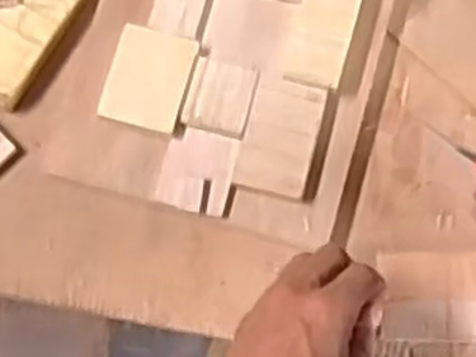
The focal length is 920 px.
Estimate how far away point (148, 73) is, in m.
0.599
